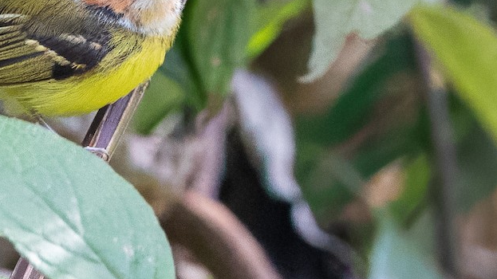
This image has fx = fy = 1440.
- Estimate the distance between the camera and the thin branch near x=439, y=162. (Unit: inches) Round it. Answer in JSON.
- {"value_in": 21}
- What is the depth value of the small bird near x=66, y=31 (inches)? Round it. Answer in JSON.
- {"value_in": 16}
